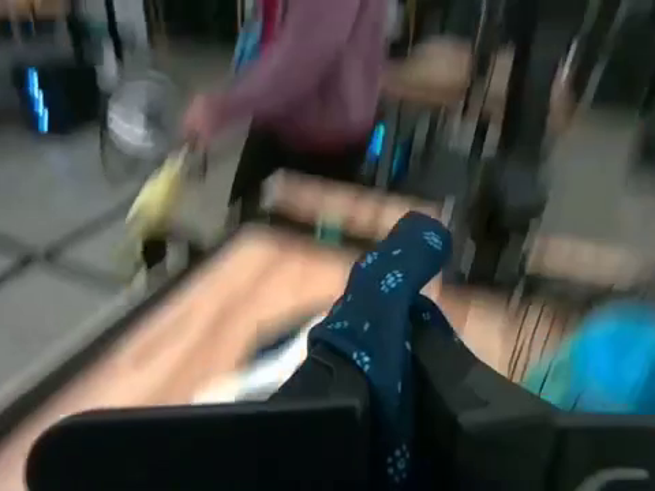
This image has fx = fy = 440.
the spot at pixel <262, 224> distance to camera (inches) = 28.5
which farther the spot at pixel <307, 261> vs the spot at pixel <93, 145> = spot at pixel <93, 145>
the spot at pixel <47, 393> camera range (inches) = 16.6
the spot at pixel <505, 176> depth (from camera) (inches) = 20.8
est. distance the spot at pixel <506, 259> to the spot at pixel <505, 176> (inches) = 5.0
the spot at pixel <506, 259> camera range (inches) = 23.5
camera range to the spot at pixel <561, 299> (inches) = 22.7
